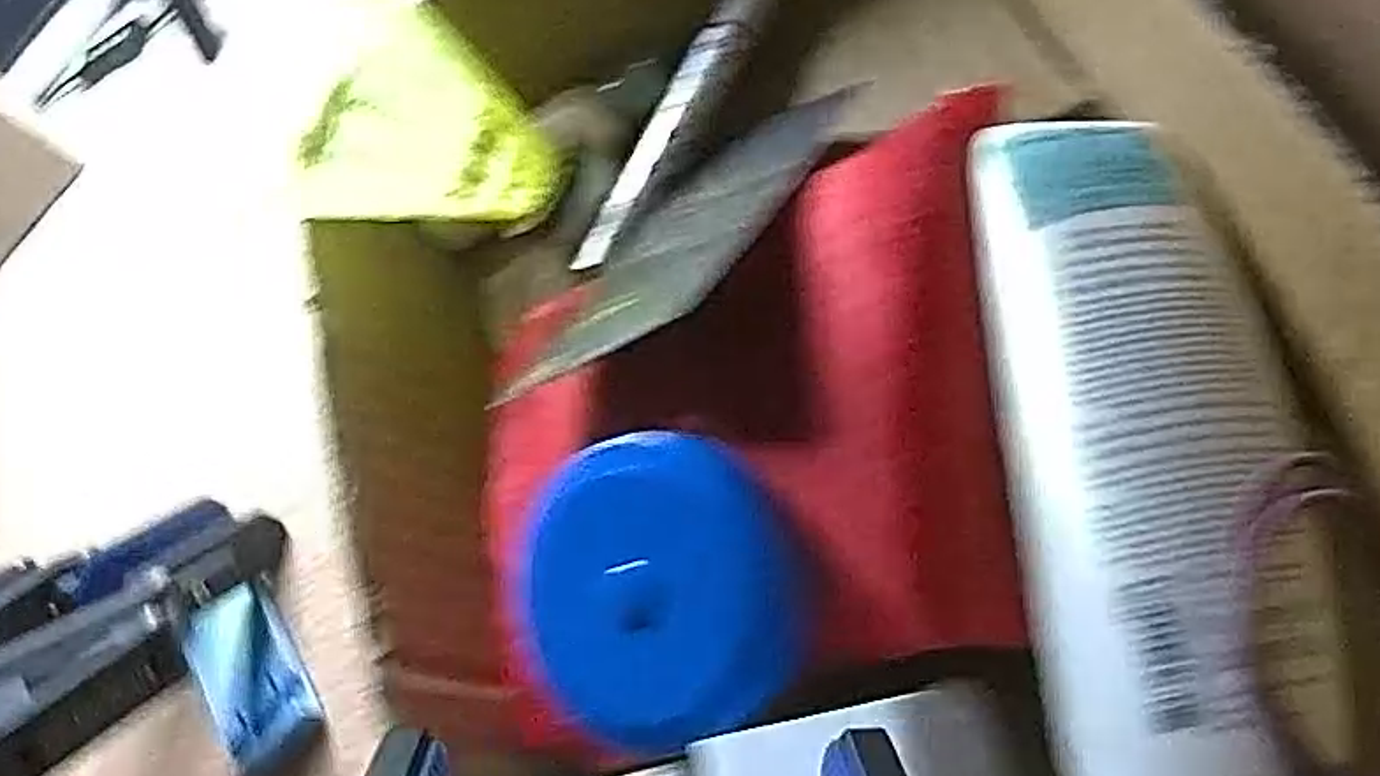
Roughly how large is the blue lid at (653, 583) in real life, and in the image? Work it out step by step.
Actual span ≈ 4.8 cm
Edge pixels: (594, 446), (717, 732)
Span in the image = √((717 - 594)² + (732 - 446)²) = 311 px
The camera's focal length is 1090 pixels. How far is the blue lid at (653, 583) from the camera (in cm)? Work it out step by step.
Distance = focal length × actual span / span in the image = 1090 × 4.8 / 311 = 16.8 cm
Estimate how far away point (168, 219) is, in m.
0.428
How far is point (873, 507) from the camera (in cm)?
16.3
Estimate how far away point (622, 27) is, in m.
0.257
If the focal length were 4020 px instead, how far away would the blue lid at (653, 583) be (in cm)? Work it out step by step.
Distance = focal length × actual span / span in the image = 4020 × 4.8 / 311 = 62.0 cm
